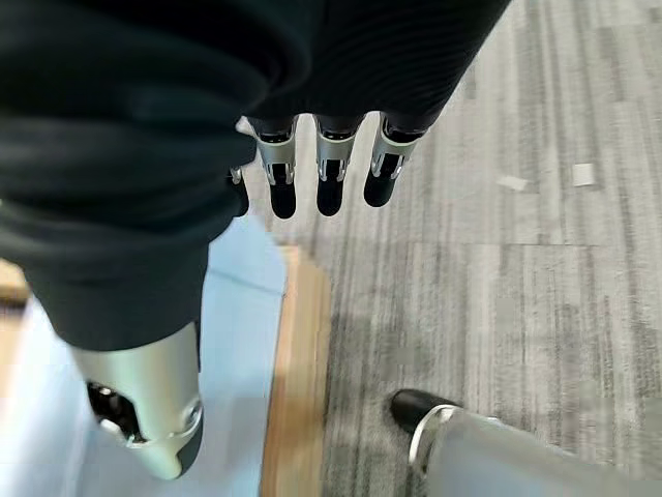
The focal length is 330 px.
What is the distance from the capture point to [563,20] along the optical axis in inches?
26.88

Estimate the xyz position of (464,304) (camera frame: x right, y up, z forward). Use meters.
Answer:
(0.257, -0.070, 0.561)

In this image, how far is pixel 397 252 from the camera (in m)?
0.61

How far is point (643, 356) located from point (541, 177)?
32.7cm

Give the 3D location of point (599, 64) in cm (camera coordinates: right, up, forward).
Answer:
(55.9, 39.3, 63.4)

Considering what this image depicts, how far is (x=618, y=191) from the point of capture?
560mm

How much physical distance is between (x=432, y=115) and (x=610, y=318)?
23.67 inches

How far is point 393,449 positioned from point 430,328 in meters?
0.20

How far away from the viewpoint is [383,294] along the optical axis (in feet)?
1.95

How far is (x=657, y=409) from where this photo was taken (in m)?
0.47

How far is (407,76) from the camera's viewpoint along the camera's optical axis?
7.9 centimetres

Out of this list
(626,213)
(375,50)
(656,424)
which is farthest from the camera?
(626,213)

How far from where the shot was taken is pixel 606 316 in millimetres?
514

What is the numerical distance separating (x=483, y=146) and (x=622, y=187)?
23.7 centimetres

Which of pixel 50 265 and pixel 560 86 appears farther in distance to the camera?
pixel 560 86

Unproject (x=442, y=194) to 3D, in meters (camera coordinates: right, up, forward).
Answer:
(0.243, 0.134, 0.626)

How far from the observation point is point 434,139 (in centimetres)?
66.4

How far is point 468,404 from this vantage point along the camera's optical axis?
0.52 m

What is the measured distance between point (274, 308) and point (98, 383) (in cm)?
31.5

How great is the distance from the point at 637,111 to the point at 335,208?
2.440ft

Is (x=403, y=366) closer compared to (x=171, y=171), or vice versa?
(x=171, y=171)

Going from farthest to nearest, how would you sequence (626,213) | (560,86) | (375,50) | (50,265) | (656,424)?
(560,86) > (626,213) > (656,424) > (375,50) > (50,265)
